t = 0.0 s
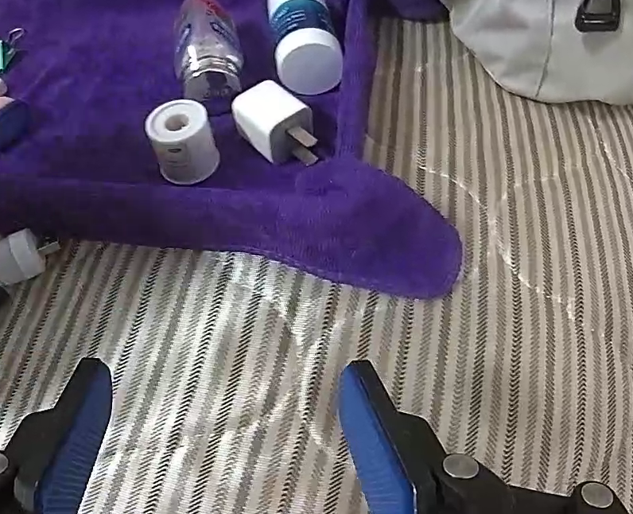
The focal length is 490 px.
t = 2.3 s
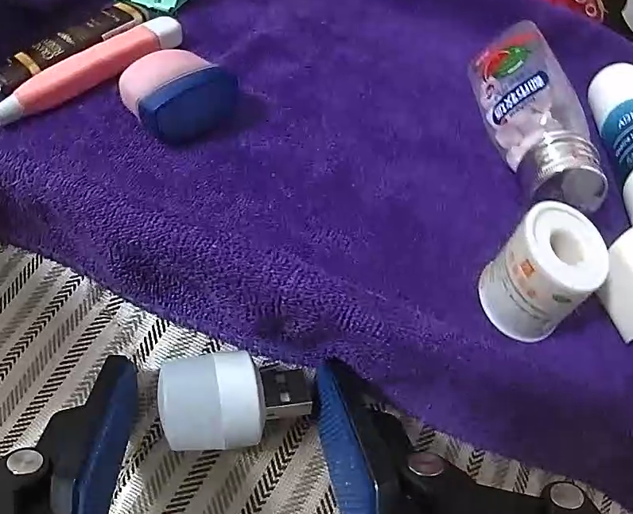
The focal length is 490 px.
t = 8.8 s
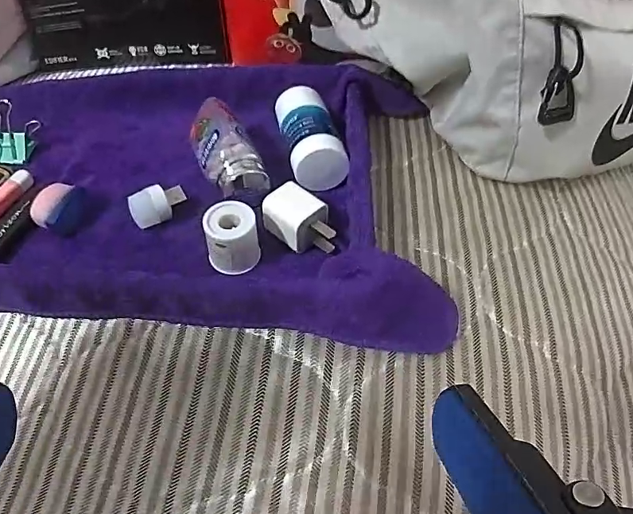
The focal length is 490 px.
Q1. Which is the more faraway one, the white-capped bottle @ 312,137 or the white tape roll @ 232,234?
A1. The white-capped bottle.

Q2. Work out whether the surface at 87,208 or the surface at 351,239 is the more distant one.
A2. The surface at 87,208.

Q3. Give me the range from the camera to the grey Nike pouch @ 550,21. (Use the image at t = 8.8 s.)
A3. 9.6 inches.

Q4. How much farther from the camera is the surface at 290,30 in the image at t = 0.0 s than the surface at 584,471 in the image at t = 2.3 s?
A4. 5.0 inches.

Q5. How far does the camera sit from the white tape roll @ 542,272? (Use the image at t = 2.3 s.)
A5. 4.6 inches.

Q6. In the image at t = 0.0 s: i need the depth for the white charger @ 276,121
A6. 8.4 inches.

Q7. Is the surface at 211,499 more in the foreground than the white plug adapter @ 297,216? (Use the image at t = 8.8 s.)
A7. Yes.

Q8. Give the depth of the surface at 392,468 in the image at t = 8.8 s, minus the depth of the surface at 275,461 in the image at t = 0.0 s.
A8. 1.7 inches.

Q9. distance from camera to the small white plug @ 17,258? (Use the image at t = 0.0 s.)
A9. 7.6 inches.

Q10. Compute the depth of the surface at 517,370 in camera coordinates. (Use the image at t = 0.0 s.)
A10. 7.3 inches.

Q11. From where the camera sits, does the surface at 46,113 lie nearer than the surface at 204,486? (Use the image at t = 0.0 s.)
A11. No.

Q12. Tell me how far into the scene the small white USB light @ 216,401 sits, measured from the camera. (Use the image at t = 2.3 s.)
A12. 3.9 inches.

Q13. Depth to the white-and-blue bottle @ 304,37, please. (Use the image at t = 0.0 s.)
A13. 9.1 inches.

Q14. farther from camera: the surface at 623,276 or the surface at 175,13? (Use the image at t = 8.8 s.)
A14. The surface at 175,13.

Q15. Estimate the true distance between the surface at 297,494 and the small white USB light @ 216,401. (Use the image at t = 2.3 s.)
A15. 1.4 inches.

